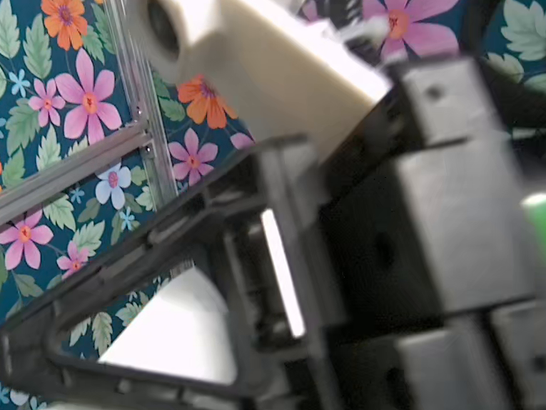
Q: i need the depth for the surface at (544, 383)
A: 0.091 m
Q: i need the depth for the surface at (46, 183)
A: 0.607 m
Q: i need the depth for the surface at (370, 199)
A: 0.101 m
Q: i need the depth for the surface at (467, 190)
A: 0.096 m
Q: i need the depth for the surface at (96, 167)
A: 0.697 m
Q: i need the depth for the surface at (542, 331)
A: 0.093 m
